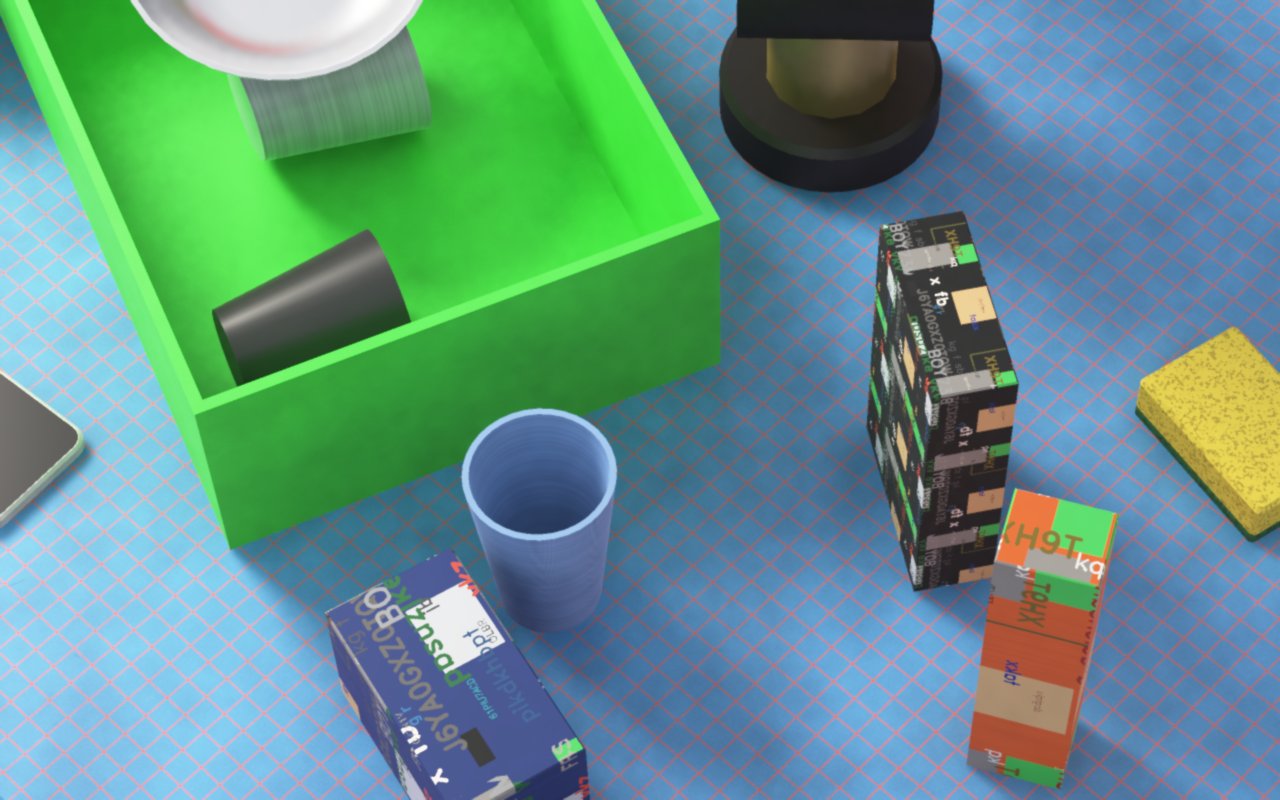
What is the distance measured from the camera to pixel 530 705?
1.376 m

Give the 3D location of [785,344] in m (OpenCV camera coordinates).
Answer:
(0.073, -0.028, 1.570)

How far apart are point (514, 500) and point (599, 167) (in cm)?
23.5

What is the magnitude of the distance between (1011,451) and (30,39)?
0.522m

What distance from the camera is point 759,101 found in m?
1.611

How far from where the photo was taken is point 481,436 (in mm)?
1422

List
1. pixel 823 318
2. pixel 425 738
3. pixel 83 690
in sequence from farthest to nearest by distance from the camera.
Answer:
1. pixel 823 318
2. pixel 83 690
3. pixel 425 738

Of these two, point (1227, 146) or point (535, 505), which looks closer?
point (535, 505)

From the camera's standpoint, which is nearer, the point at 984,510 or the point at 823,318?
the point at 984,510

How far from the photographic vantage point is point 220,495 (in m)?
1.472

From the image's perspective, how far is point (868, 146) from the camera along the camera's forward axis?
1.594m

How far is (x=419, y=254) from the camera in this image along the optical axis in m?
1.603

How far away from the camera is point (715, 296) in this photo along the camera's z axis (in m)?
1.515

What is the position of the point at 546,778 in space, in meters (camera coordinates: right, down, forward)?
(-0.041, 0.165, 1.364)

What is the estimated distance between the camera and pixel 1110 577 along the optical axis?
1.492m

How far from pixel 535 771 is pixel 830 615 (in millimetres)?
194

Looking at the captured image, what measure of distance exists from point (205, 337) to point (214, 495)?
0.127 m
